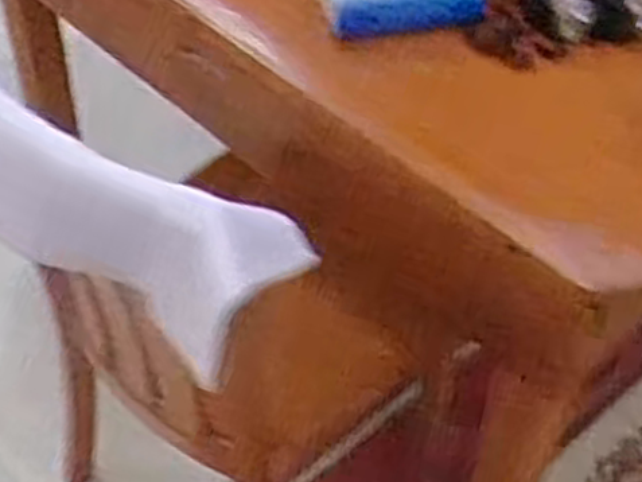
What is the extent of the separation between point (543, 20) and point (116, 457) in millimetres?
910

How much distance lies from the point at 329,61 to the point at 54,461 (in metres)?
0.804

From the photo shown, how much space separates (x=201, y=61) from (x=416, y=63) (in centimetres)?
26.8

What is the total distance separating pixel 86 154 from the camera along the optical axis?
30.42 inches

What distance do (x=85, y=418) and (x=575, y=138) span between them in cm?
87.5

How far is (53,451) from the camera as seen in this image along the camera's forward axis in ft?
5.028

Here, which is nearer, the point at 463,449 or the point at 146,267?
the point at 146,267

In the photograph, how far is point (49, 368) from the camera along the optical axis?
1.559 meters

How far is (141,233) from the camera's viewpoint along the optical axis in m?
0.769

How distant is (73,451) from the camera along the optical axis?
1.541m

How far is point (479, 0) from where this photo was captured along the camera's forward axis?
1.092 metres

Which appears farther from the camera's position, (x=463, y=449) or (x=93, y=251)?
(x=463, y=449)

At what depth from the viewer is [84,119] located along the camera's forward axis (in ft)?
5.594

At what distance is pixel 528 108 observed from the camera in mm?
1066

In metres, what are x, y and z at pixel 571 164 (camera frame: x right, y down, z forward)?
(0.267, -0.081, 1.078)

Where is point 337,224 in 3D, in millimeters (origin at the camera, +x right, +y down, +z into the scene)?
(19, -19, 1146)

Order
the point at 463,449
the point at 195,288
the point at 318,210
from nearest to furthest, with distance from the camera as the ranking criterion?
the point at 195,288 → the point at 318,210 → the point at 463,449

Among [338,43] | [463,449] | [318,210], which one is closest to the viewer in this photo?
[338,43]

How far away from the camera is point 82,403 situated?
5.129 ft

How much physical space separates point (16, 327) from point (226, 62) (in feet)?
2.079

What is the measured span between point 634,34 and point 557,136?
161 mm

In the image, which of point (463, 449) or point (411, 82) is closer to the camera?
point (411, 82)

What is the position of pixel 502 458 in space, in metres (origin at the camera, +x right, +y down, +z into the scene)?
(0.271, 0.322, 1.533)
